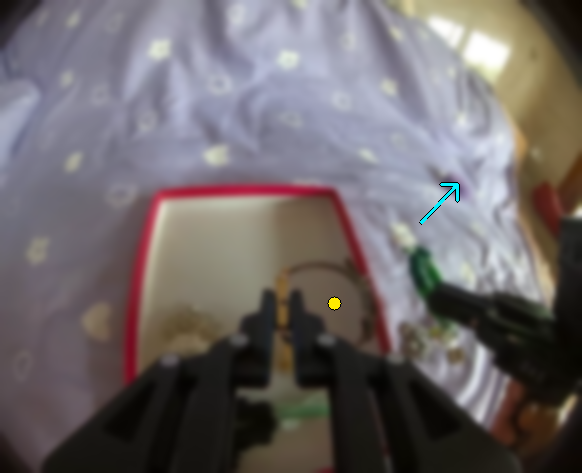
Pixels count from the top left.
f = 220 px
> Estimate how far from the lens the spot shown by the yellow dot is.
0.203 metres
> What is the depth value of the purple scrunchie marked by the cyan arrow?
0.358 metres
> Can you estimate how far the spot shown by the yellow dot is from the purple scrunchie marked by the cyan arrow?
0.402 metres
